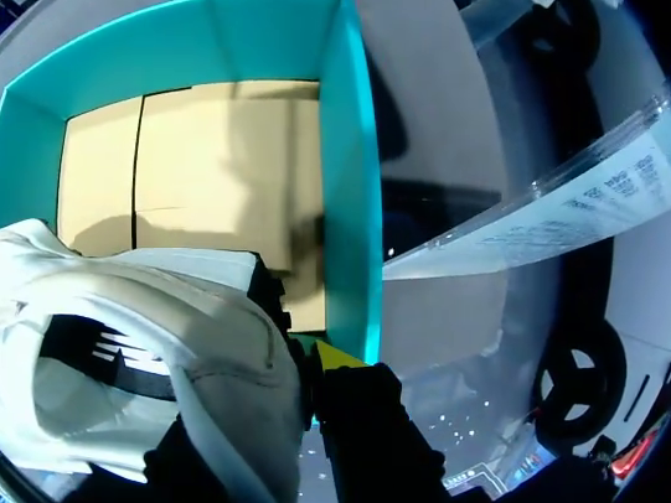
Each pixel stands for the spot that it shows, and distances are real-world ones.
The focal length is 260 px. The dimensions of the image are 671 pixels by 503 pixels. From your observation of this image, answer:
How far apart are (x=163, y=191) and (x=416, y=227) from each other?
0.286 m

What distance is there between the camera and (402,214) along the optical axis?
29.0 centimetres

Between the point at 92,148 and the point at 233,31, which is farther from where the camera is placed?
the point at 92,148

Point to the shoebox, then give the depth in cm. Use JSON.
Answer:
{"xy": [349, 187], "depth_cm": 17.0}

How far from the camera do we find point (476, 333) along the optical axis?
334mm

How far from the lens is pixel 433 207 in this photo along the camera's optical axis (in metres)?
0.298

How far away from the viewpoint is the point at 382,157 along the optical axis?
0.924ft

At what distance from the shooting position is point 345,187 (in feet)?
0.583

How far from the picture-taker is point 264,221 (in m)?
0.258

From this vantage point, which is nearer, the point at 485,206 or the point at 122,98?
the point at 122,98

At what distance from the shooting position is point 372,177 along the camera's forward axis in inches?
5.37

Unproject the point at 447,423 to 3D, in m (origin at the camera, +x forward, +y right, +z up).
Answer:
(0.346, 0.198, -0.287)

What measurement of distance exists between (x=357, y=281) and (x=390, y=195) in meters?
0.157

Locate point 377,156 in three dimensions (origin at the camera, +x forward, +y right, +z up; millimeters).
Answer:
(136, 24, 51)

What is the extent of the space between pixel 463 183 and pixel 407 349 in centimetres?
22.3

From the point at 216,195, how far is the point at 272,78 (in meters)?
0.145

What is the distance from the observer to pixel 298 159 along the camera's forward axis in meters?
0.259

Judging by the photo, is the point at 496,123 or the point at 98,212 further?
the point at 496,123
